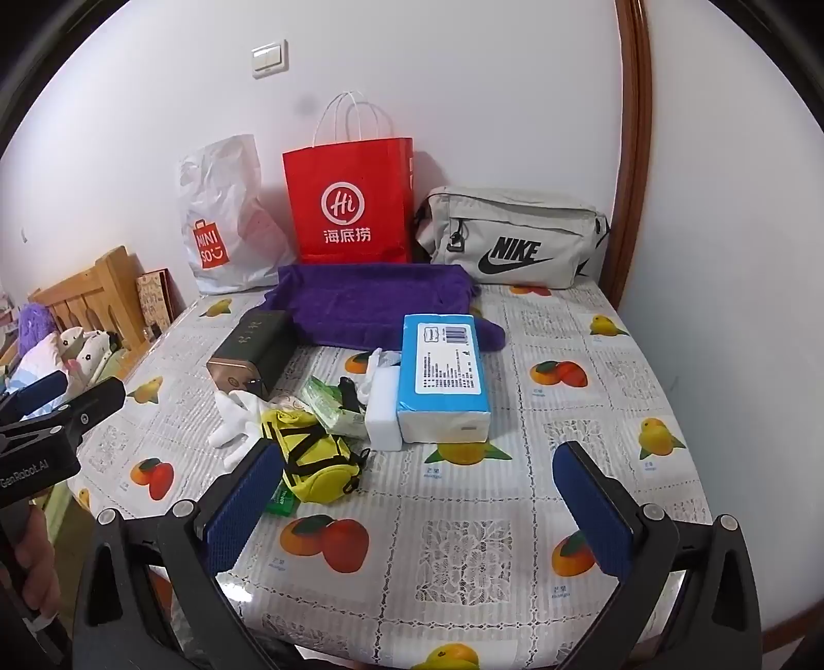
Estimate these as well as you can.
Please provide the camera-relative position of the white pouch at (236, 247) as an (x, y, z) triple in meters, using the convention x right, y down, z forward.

(-0.350, -0.197, 0.513)

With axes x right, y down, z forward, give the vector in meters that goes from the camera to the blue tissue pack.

(0.022, 0.040, 0.304)

